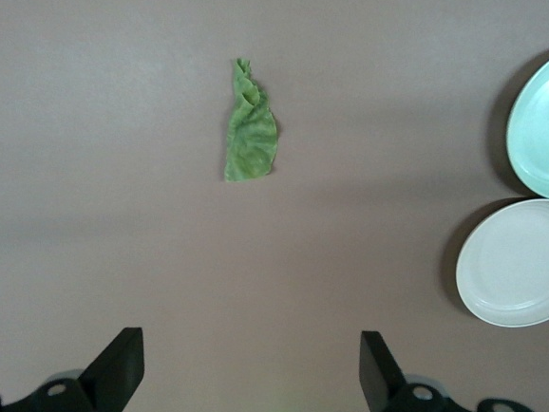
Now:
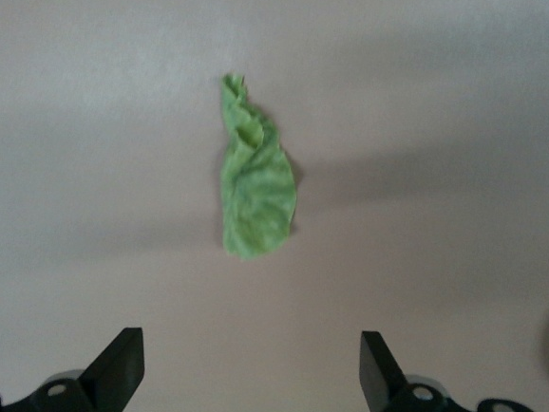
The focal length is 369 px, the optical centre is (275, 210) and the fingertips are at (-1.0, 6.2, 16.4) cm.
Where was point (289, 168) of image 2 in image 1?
[274, 123]
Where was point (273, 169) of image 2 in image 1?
[263, 123]
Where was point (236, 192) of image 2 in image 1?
[237, 137]
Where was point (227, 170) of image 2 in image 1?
[233, 119]
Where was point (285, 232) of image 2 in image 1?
[268, 168]
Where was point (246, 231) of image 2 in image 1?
[242, 163]
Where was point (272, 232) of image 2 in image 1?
[259, 165]
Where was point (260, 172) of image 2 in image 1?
[254, 124]
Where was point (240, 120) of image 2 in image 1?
[245, 86]
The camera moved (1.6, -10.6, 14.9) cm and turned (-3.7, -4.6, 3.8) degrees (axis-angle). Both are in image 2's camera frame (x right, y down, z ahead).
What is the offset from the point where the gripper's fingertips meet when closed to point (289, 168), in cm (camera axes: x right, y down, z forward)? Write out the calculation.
Same point in image 1: (274, 123)
Lens distortion: small
Without the rotation = (274, 123) rotated by (3.7, 4.6, -3.8) degrees = (297, 96)
Parallax in y = 96 - 168 = -72 px
Pixels from centre = 96 - 210 = -114 px
Depth = (focal length * move down - pixels from centre * move ahead) / parallax = (369 * (-10.6) - (-114) * 14.9) / (-72) = (-3911.4 - (-1698.6)) / (-72) = -2212.8 / (-72) = 30.7 cm
Right of the camera = (x - centre x) * depth / focal length = (289 - 275) * 30.7 / 369 = 1.2 cm
Down from the camera = (y - centre y) * depth / focal length = (168 - 210) * 30.7 / 369 = -3.5 cm
Offset = (right, down, depth) - fingertips = (1.2, -3.5, 30.7) - (-1.0, 6.2, 16.4) = (2.2, -9.7, 14.3) cm
Would closing now pinch that exact spot? no
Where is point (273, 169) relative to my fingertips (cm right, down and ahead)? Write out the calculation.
Same point in image 1: (263, 123)
Lens distortion: small
Without the rotation = (263, 123) rotated by (3.7, 4.6, -3.8) degrees = (286, 97)
Parallax in y = 97 - 169 = -72 px
Pixels from centre = 97 - 210 = -113 px
Depth = (focal length * move down - pixels from centre * move ahead) / parallax = (369 * (-10.6) - (-113) * 14.9) / (-72) = (-3911.4 - (-1683.7)) / (-72) = -2227.7 / (-72) = 30.9 cm
Right of the camera = (x - centre x) * depth / focal length = (273 - 275) * 30.9 / 369 = -0.2 cm
Down from the camera = (y - centre y) * depth / focal length = (169 - 210) * 30.9 / 369 = -3.4 cm
Offset = (right, down, depth) - fingertips = (-0.2, -3.4, 30.9) - (-1.0, 6.2, 16.4) = (0.8, -9.6, 14.5) cm
Would closing now pinch that exact spot? no
